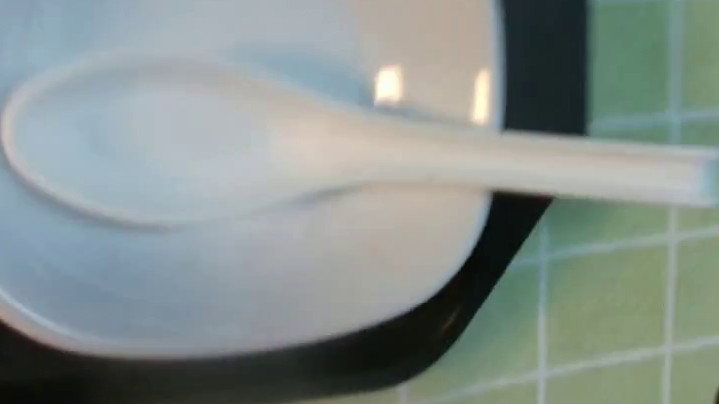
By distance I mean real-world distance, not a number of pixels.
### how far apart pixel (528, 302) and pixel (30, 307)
13.9 cm.

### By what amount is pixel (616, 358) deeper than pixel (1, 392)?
4.8 cm.

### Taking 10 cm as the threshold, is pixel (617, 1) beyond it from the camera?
Yes.

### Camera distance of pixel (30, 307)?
22.3 cm.

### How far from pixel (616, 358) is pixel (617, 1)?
11.4 cm.

